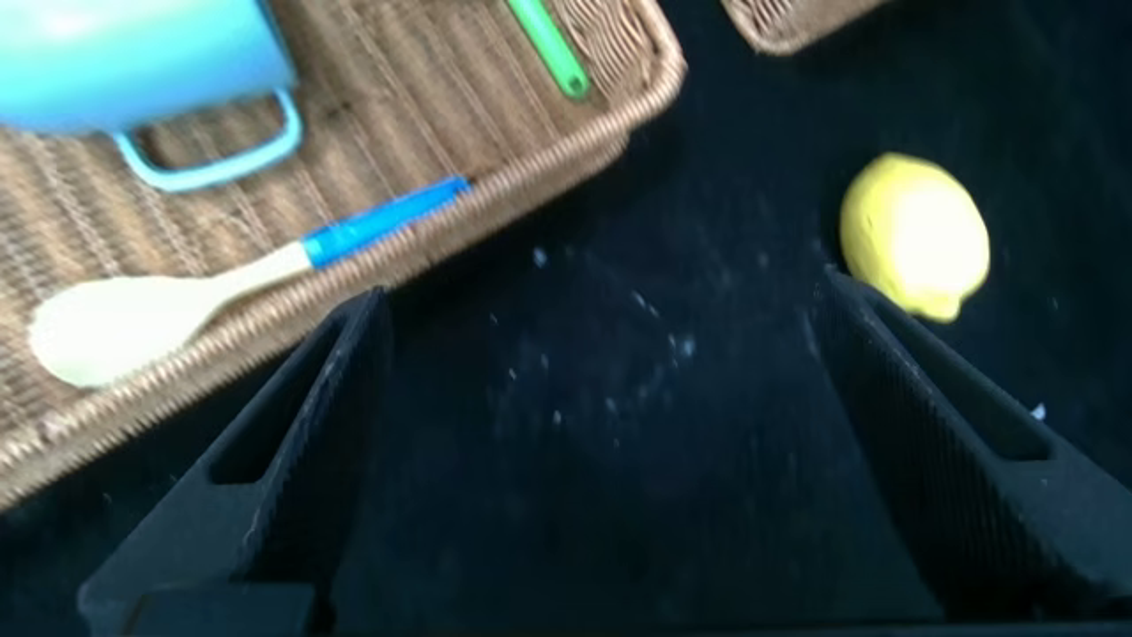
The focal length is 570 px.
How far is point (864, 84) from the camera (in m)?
0.348
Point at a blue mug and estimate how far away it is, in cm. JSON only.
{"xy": [115, 64], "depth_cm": 19.3}
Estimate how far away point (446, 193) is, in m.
0.258
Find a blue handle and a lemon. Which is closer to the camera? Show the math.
Blue handle: pixel (206, 176), depth ≈ 24.2 cm
Lemon: pixel (913, 229), depth ≈ 28.2 cm
Depths: 24.2 < 28.2
Answer: blue handle
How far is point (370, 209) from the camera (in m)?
0.266
